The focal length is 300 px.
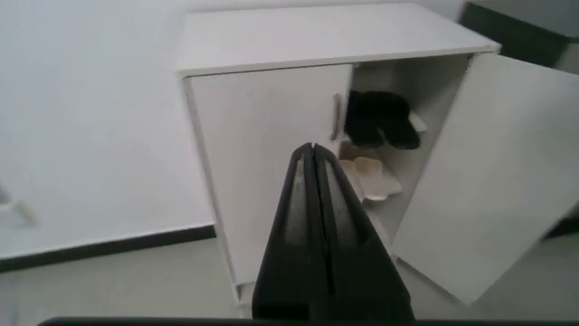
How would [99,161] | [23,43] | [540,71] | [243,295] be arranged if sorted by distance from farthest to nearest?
[243,295], [99,161], [23,43], [540,71]

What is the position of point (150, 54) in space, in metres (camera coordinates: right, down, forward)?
(-0.303, -0.247, 0.654)

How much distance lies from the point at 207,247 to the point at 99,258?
37.7 centimetres

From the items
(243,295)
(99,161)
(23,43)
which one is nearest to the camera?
(23,43)

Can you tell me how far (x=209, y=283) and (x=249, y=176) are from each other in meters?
0.623

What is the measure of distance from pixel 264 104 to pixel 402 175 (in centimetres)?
54.4

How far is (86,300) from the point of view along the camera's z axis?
96.3 centimetres

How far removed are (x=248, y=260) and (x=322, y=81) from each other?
501 millimetres

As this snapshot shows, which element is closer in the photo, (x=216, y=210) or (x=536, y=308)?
(x=216, y=210)

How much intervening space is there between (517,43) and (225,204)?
69.3 cm

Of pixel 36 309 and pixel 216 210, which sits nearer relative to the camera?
pixel 216 210

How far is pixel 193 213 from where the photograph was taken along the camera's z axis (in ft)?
3.350

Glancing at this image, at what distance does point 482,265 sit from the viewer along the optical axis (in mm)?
734

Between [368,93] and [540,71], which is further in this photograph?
[368,93]

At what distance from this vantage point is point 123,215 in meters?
0.963

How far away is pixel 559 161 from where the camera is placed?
1.692 ft

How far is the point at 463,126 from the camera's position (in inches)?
23.59

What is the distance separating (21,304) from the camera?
3.122ft

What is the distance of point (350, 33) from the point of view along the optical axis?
512mm

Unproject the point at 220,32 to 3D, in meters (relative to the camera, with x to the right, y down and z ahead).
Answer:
(-0.117, -0.231, 0.511)

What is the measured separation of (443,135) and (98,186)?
92.2cm

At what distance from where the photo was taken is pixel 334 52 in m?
0.450

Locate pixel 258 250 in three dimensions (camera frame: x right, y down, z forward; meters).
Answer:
(-0.074, 0.207, 0.737)
